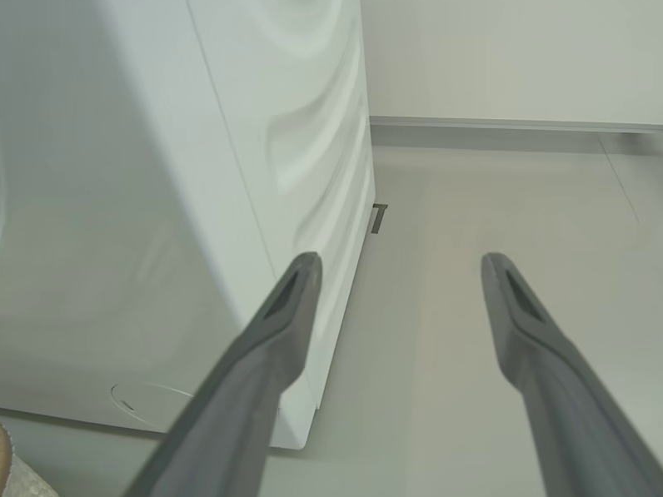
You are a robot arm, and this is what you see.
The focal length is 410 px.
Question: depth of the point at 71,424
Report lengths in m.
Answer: Approximately 0.490 metres.

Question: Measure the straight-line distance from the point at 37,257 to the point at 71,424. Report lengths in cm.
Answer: My estimate is 31.7 centimetres.

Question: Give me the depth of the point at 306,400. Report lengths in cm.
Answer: Roughly 40.0 centimetres from the viewpoint.

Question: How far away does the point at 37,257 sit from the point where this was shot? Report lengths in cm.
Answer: It's roughly 26.8 centimetres from the lens.

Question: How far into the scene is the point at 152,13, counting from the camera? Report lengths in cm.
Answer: Maybe 17.6 centimetres.

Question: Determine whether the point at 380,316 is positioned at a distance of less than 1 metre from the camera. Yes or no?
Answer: Yes.

